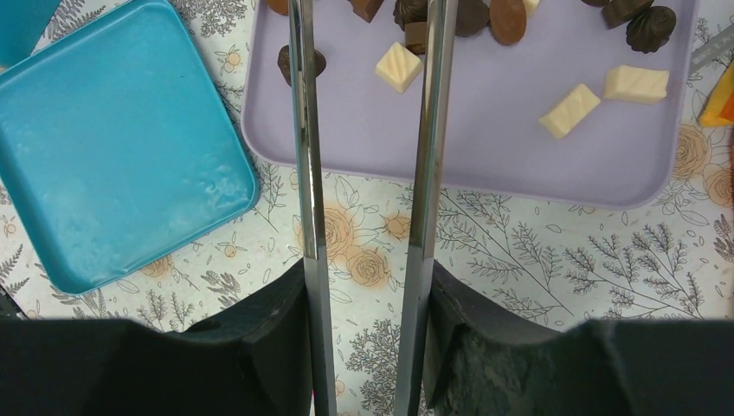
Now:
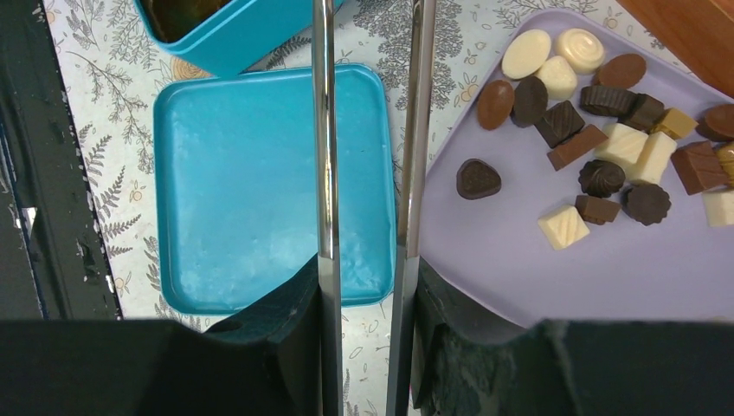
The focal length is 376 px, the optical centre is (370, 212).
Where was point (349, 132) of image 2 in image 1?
[165, 65]
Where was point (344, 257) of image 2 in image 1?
[206, 183]
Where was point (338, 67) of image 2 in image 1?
[129, 8]
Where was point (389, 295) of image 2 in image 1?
[258, 200]
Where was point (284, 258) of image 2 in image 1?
[152, 207]
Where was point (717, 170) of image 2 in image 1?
out of view
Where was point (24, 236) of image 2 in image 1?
out of view
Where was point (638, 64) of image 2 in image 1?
out of view
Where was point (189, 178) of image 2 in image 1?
[37, 169]
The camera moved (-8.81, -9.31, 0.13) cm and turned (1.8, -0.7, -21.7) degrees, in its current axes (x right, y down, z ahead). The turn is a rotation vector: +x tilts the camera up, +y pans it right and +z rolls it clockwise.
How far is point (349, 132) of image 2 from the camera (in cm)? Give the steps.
Match in image 1: (165, 65)
Lens distortion: small
With the camera's turn undone = (165, 65) rotated by (-1.8, 0.7, 21.7) degrees = (239, 16)
Shift in y = 16 - 132 = -116 px
Pixels from centre = 16 - 212 = -196 px
Depth = (focal length * move down - pixels from centre * move ahead) / shift = (376 * (-9.31) - (-196) * 0.13) / (-116) = (-3500.56 - (-25.48)) / (-116) = -3475.08 / (-116) = 30.0 cm
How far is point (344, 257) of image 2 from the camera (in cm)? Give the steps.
Match in image 1: (206, 183)
Lens distortion: small
With the camera's turn undone = (206, 183) rotated by (-1.8, 0.7, 21.7) degrees = (232, 138)
Shift in y = 138 - 257 = -119 px
Pixels from centre = 138 - 212 = -74 px
Depth = (focal length * move down - pixels from centre * move ahead) / shift = (376 * (-9.31) - (-74) * 0.13) / (-119) = (-3500.56 - (-9.62)) / (-119) = -3490.94 / (-119) = 29.3 cm
